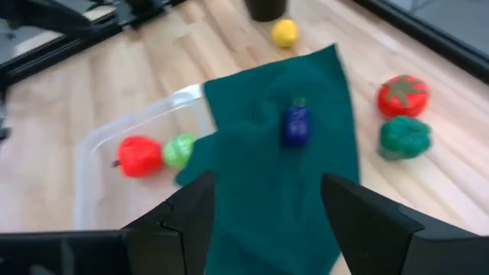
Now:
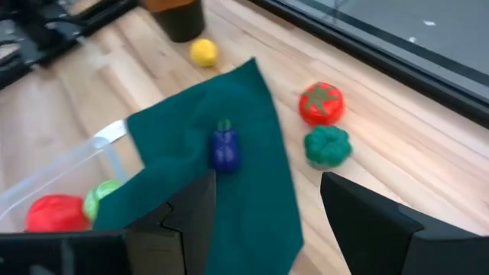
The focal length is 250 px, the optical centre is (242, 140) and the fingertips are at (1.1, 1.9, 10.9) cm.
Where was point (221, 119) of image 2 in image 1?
[296, 96]
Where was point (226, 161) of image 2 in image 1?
[299, 134]
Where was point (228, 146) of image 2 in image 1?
[302, 121]
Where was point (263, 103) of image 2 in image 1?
[338, 88]
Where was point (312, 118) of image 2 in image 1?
[391, 108]
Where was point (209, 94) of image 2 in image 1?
[287, 72]
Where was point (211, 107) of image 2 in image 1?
[286, 84]
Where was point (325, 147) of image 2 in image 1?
[404, 136]
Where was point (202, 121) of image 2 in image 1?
[277, 96]
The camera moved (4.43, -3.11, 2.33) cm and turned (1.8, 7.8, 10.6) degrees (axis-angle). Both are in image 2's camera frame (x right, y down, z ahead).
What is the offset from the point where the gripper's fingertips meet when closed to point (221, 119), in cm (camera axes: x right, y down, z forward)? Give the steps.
In image 1: (296, 96)
Lens distortion: small
With the camera's turn undone = (296, 96) rotated by (-1.8, -7.8, -10.6) degrees = (253, 99)
Shift in x = 253 - 221 = 32 px
Pixels from centre = 253 - 242 = 11 px
Depth = (focal length * move right - pixels from centre * move ahead) / shift = (250 * 4.43 - 11 * 2.33) / 32 = (1107.5 - 25.63) / 32 = 1081.87 / 32 = 33.8 cm
Right of the camera = (x - centre x) * depth / focal length = (221 - 242) * 33.8 / 250 = -2.8 cm
Down from the camera = (y - centre y) * depth / focal length = (119 - 140) * 33.8 / 250 = -2.8 cm
From the fingertips = (right, down, depth) - fingertips = (-2.8, -2.8, 33.8) - (1.1, 1.9, 10.9) = (-3.9, -4.7, 22.9) cm
Between the fingers? no
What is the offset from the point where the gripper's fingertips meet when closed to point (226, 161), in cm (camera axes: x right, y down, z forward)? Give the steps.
In image 1: (299, 134)
Lens distortion: small
With the camera's turn undone = (299, 134) rotated by (-1.8, -7.8, -10.6) degrees = (263, 135)
Shift in x = 263 - 226 = 37 px
Pixels from centre = 263 - 242 = 21 px
Depth = (focal length * move right - pixels from centre * move ahead) / shift = (250 * 4.43 - 21 * 2.33) / 37 = (1107.5 - 48.93) / 37 = 1058.57 / 37 = 28.6 cm
Right of the camera = (x - centre x) * depth / focal length = (226 - 242) * 28.6 / 250 = -1.8 cm
Down from the camera = (y - centre y) * depth / focal length = (161 - 140) * 28.6 / 250 = 2.4 cm
From the fingertips = (right, down, depth) - fingertips = (-1.8, 2.4, 28.6) - (1.1, 1.9, 10.9) = (-2.9, 0.5, 17.7) cm
Between the fingers? no
